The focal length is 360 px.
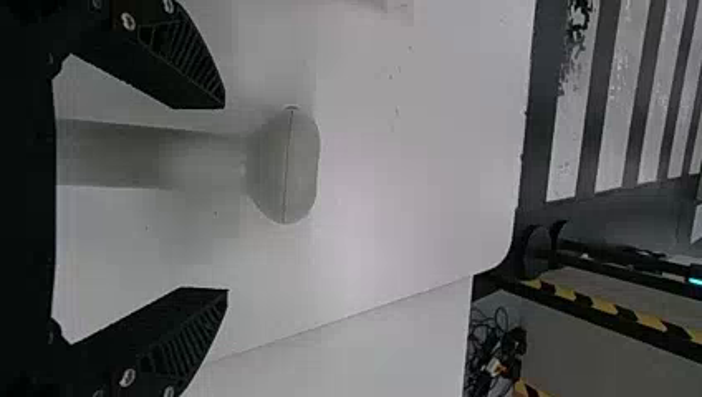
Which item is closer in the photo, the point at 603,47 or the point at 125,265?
the point at 125,265

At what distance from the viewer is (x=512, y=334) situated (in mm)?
2057

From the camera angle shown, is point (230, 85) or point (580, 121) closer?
point (230, 85)

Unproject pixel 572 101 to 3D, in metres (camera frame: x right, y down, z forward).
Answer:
(1.292, -0.573, 2.142)

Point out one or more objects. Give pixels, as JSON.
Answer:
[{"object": "scanner", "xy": [285, 166]}]

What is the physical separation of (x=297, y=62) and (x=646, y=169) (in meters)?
3.98

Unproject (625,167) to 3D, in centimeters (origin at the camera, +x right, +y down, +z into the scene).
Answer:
(215.9, -23.5, 286.9)

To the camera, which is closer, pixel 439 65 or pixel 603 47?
pixel 439 65

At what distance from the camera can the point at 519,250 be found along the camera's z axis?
2.02m

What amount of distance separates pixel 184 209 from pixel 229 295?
69 mm

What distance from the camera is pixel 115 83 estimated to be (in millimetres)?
193

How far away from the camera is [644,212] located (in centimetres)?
340.7

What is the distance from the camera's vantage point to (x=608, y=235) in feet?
9.47

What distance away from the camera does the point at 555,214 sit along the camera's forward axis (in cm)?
223.7

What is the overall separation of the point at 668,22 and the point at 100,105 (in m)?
4.11

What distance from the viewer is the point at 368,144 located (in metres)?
0.30

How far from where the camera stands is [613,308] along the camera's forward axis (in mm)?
1786

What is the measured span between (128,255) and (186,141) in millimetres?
75
